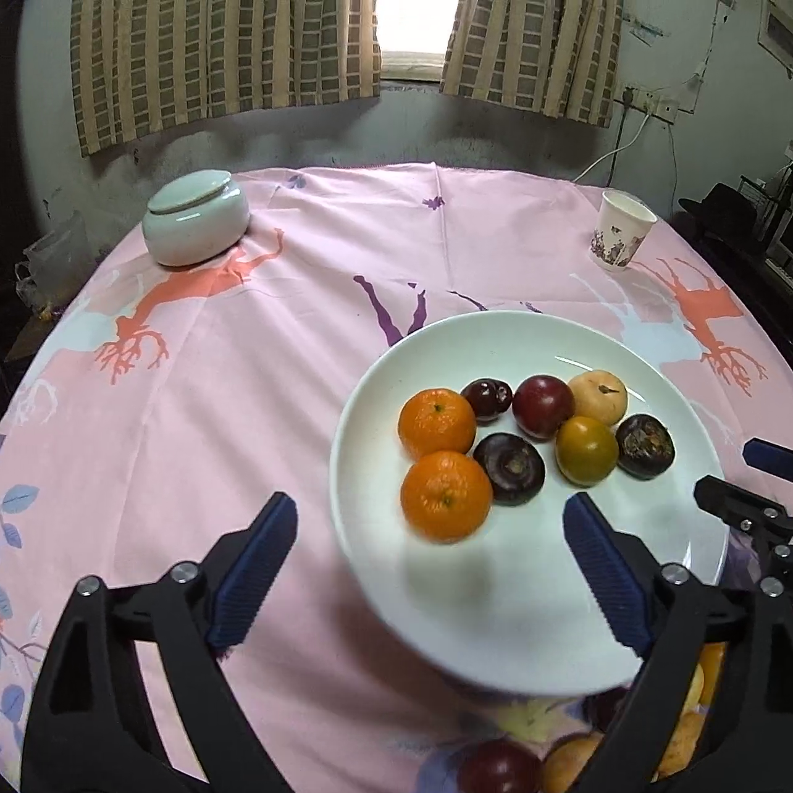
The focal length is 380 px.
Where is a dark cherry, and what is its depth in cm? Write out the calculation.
Pixel: (488, 397)
Opposite edges: (478, 379), (500, 414)
Apparent size = √((500 - 478)² + (414 - 379)²) = 41 px
Actual size ≈ 2.6 cm
Distance = focal length · actual size / apparent size = 380 · 2.6 / 41 = 24.1 cm
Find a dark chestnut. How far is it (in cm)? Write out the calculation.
Pixel: (512, 464)
Opposite edges: (495, 433), (528, 500)
Apparent size = √((528 - 495)² + (500 - 433)²) = 75 px
Actual size ≈ 4.3 cm
Distance = focal length · actual size / apparent size = 380 · 4.3 / 75 = 21.8 cm
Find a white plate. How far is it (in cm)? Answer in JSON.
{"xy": [502, 609], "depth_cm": 17.4}
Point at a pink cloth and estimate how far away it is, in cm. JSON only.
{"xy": [176, 399], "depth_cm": 24.1}
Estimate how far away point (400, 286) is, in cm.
33.0
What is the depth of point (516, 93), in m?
0.685
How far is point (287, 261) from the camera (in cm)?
36.0
